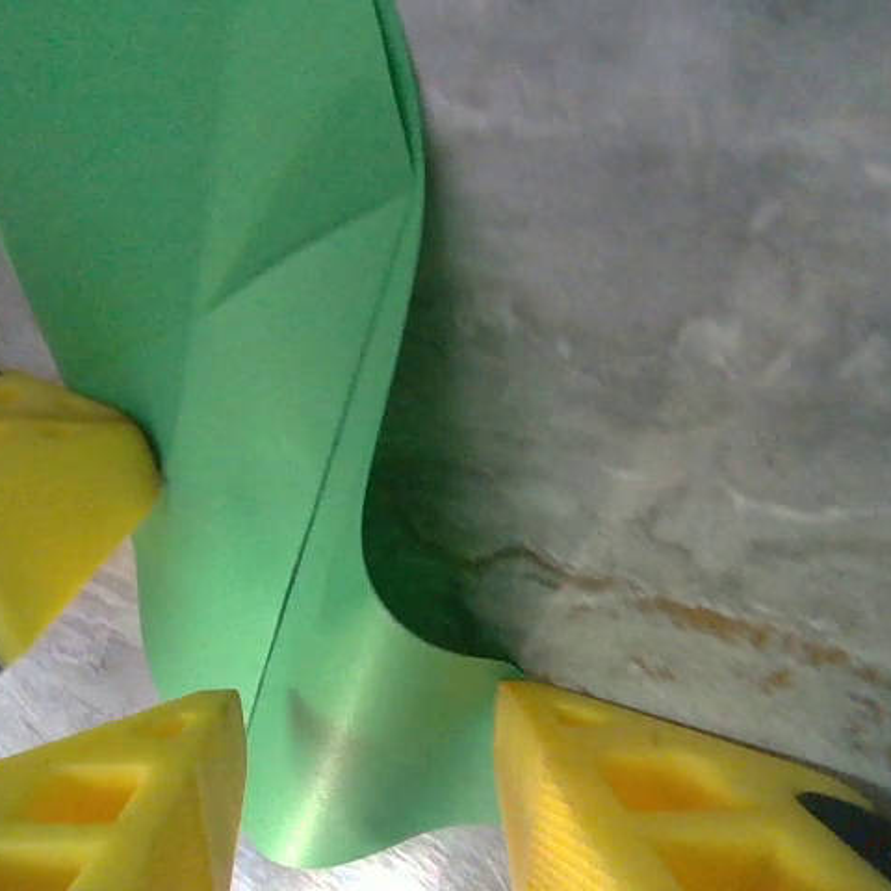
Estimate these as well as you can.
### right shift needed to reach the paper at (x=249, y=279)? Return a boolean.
False

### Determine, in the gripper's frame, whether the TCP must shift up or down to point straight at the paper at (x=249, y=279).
up

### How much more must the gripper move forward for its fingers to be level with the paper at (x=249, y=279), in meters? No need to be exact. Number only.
0.03

